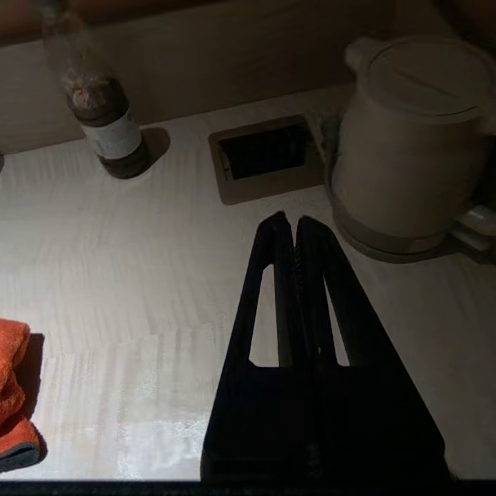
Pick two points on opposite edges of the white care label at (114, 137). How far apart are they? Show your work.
Physical size ≈ 6.1 cm
Edges: (90, 145), (139, 130)
Apparent size = √((139 − 90)² + (145 − 130)²) = 51 px
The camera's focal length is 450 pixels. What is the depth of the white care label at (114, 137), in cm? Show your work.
Depth = focal length × physical size ÷ apparent size = 450 × 6.1 ÷ 51 = 53.8 cm
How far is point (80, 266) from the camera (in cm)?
52.0
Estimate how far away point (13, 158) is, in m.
0.628
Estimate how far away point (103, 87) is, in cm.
48.5
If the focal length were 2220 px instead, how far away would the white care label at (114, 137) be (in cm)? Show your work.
Depth = focal length × physical size ÷ apparent size = 2220 × 6.1 ÷ 51 = 265.5 cm
